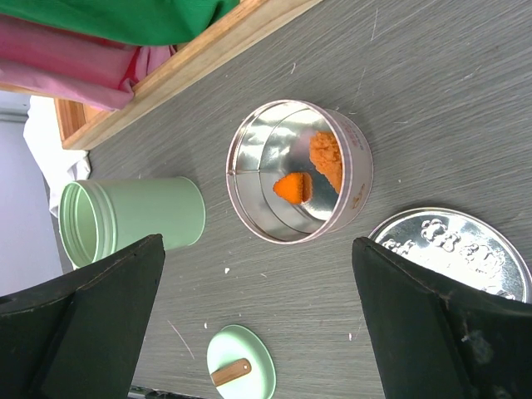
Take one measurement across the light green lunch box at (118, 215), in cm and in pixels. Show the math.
Physical size ≈ 18.8 cm
Edge pixels: (59, 228), (203, 199)
Apparent size = √((203 - 59)² + (228 - 199)²) = 147 px
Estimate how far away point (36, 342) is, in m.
0.065
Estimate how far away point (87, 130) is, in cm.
56.8
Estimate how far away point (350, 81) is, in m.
0.321
